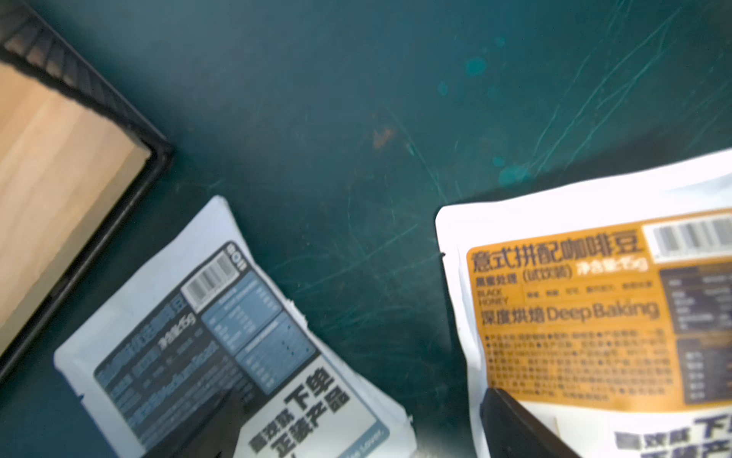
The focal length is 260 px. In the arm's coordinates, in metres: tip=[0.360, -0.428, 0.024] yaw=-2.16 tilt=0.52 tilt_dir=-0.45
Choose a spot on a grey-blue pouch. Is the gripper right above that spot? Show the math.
Grey-blue pouch: pixel (221, 341)
Spot straight below the gripper: (364, 377)
Offset right in the image ≈ -0.056 m
Offset up in the image ≈ 0.013 m
Image right, in the arm's axes = (cos(yaw), sin(yaw)) = (cos(-2.16), sin(-2.16)) = (-0.556, -0.831)
Image up, in the arm's axes = (-sin(yaw), cos(yaw)) = (0.831, -0.556)
Move = offset right × image right + offset up × image up = -0.056 × (-0.556, -0.831) + 0.013 × (0.831, -0.556) = (0.042, 0.039) m
Target = tip + move = (0.360, -0.428) + (0.042, 0.039) = (0.402, -0.389) m
Distance to move = √(0.042² + 0.039²) = 0.057 m
Lined up (within 0.02 m)? 0.057 ≥ 0.02, so no
